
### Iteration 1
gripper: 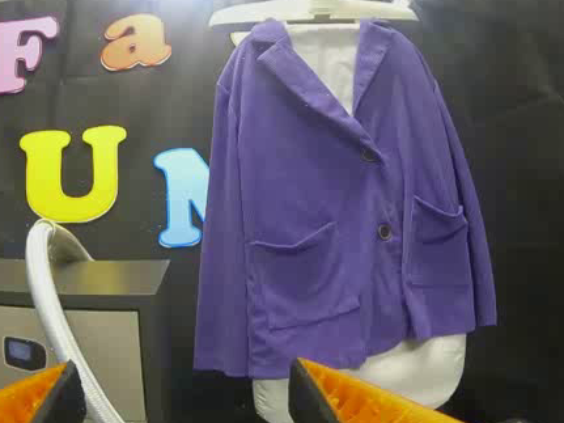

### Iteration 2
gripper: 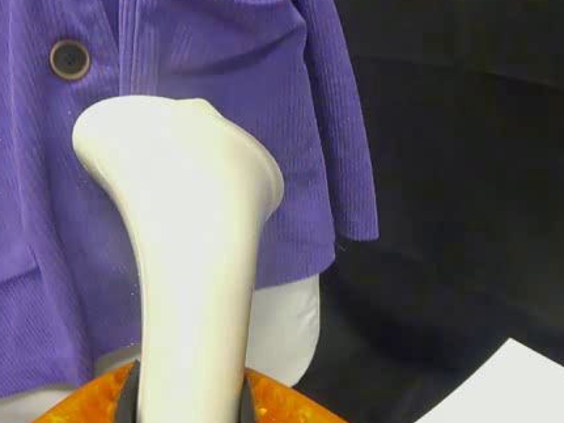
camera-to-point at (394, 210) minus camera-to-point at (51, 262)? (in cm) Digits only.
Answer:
59.7
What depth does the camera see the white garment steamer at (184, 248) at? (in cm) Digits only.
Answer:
12.8
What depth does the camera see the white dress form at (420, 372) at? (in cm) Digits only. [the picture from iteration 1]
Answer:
56.8
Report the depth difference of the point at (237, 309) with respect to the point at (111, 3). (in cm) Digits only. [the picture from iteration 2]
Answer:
-5.2
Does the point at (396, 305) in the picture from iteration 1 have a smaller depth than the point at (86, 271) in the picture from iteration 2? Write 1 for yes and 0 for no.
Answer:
0
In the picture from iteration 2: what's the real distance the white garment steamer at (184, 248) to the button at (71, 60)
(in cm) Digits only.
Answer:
13.4
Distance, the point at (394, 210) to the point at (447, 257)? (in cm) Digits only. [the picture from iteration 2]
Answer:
14.5
